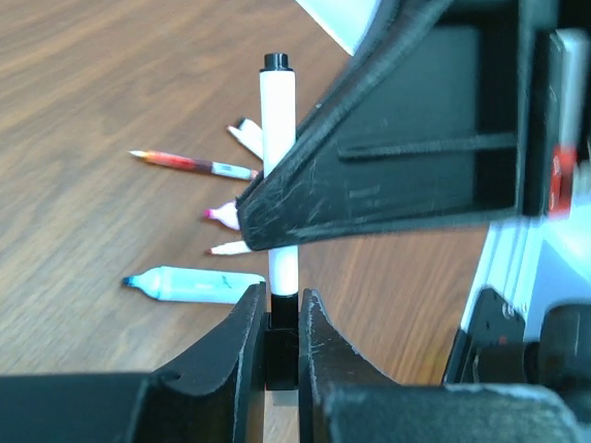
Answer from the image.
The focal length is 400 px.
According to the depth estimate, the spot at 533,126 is 105 mm from the camera.
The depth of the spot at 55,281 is 259 mm.
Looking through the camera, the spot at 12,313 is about 242 mm away.
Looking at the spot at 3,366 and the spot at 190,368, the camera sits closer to the spot at 190,368.
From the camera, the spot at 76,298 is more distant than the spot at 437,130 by 147 mm.
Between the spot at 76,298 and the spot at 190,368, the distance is 222 mm.
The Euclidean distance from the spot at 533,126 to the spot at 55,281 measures 274 mm.
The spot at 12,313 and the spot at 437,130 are 259 mm apart.
